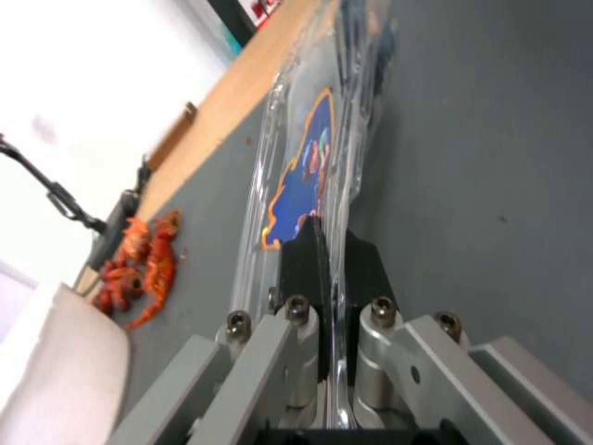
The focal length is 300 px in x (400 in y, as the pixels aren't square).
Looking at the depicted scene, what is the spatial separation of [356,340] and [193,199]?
0.34 m

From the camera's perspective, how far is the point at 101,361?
28.5 centimetres

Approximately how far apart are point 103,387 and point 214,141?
10.78 inches

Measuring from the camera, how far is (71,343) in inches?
10.40

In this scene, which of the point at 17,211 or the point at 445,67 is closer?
the point at 445,67

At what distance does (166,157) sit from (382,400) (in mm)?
634

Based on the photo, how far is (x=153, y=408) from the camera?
0.209 ft

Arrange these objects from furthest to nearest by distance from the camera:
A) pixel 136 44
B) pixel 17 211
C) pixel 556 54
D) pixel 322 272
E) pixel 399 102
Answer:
pixel 17 211
pixel 136 44
pixel 399 102
pixel 556 54
pixel 322 272

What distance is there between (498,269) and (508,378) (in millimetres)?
57

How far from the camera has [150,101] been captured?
601 mm

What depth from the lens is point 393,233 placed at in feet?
0.51

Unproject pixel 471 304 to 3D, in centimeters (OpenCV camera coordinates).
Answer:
(6.7, 2.3, 11.5)

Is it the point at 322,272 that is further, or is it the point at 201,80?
the point at 201,80

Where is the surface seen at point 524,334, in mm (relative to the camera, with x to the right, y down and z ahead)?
(76, 28, 101)

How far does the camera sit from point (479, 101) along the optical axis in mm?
152

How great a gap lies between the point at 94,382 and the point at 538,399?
322 millimetres

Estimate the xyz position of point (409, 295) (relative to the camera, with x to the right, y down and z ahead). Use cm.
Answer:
(5.0, 2.4, 13.5)

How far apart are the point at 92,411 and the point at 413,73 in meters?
0.33

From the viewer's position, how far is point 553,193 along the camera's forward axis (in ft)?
0.37

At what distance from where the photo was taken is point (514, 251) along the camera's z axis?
112mm

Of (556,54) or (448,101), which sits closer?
(556,54)

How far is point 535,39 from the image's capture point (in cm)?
14.3

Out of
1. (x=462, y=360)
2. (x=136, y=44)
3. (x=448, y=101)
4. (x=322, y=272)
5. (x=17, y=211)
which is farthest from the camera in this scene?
(x=17, y=211)
